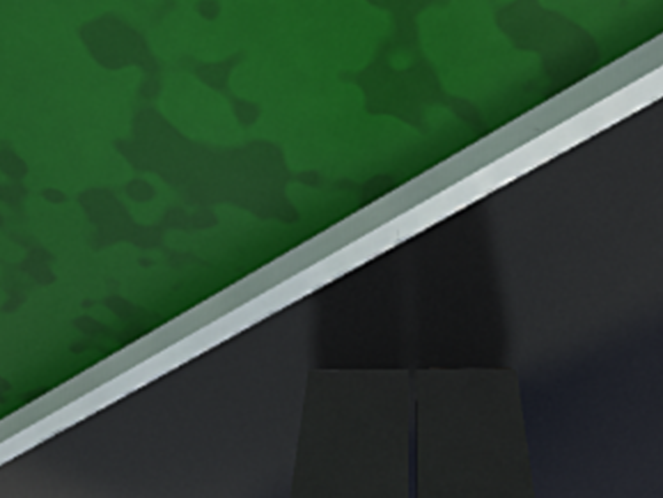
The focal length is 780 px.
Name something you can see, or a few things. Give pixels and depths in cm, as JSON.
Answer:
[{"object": "phone", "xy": [622, 278], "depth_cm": 8.3}]

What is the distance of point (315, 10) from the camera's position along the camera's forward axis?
76 mm

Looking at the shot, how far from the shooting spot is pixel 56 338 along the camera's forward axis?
0.357 ft

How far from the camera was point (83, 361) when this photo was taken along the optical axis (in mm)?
112

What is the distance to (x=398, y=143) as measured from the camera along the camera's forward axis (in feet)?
0.280

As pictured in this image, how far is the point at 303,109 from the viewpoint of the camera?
8.3cm

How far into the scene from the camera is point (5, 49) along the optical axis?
81mm

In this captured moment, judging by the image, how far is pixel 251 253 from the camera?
97 mm

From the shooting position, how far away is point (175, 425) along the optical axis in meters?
0.104
